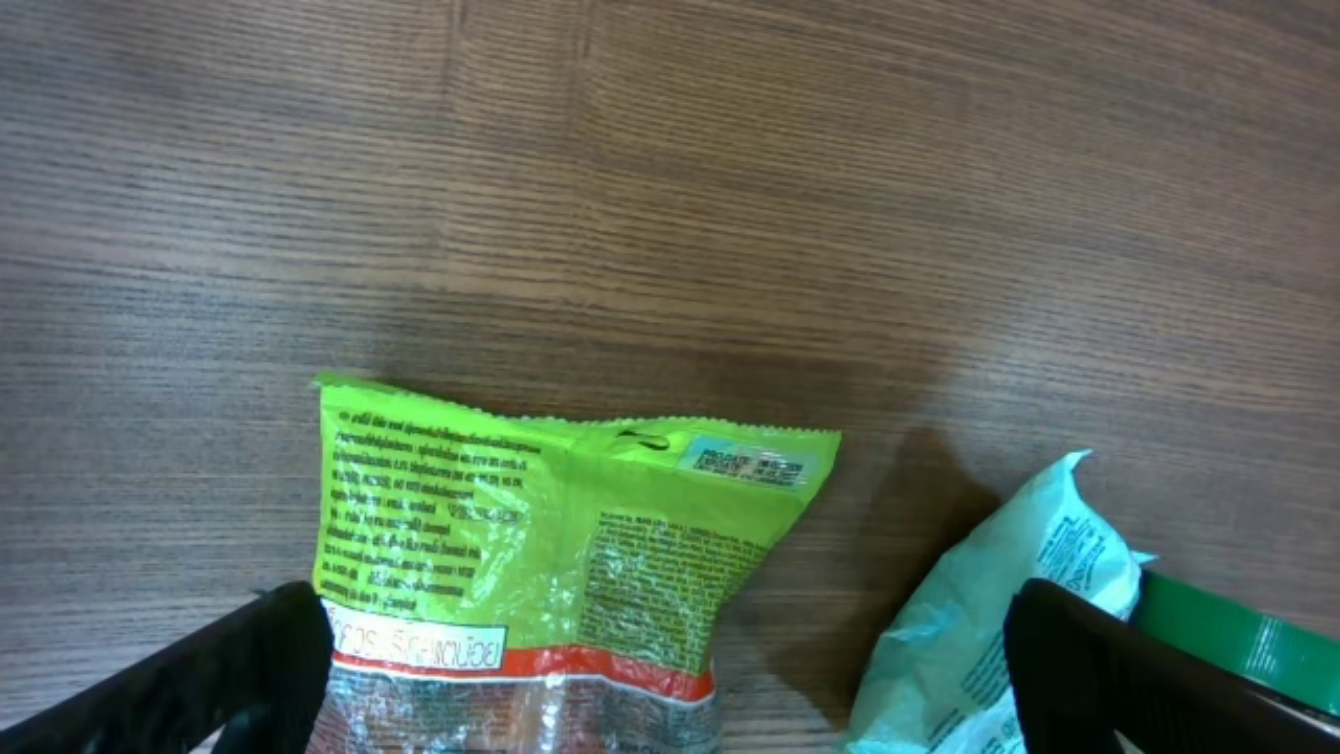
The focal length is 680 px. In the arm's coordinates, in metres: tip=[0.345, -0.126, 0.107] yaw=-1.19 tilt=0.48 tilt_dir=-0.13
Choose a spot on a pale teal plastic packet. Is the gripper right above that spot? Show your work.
Pale teal plastic packet: at (932, 700)
Where the gripper would land: (585, 490)
Gap right in the image: about 0.110 m
Gap up in the image: about -0.071 m
Image right, in the arm's axes = (cos(yaw), sin(yaw)) = (cos(-1.19), sin(-1.19)) = (0.372, -0.928)
Image up, in the arm's axes = (-sin(yaw), cos(yaw)) = (0.928, 0.372)
Move = gap right * image right + gap up * image up = 0.110 * (0.372, -0.928) + (-0.071) * (0.928, 0.372) = (-0.025, -0.128) m
Goal = tip + move = (0.345, -0.126) + (-0.025, -0.128) = (0.320, -0.254) m
Distance to move = sqrt((-0.025)^2 + (-0.128)^2) = 0.130 m
Lined up (within 0.02 m)? 0.130 >= 0.02, so no
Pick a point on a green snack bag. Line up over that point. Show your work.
Green snack bag: at (541, 545)
Where the gripper would land: (585, 490)
Gap right in the image: about -0.012 m
Gap up in the image: about -0.014 m
Image right, in the arm's axes = (cos(yaw), sin(yaw)) = (cos(-1.19), sin(-1.19)) = (0.372, -0.928)
Image up, in the arm's axes = (-sin(yaw), cos(yaw)) = (0.928, 0.372)
Move = gap right * image right + gap up * image up = -0.012 * (0.372, -0.928) + (-0.014) * (0.928, 0.372) = (-0.017, 0.006) m
Goal = tip + move = (0.345, -0.126) + (-0.017, 0.006) = (0.328, -0.120) m
Distance to move = sqrt((-0.017)^2 + 0.006^2) = 0.018 m
Lined up to begin with (within 0.02 m)? 0.018 < 0.02, so yes
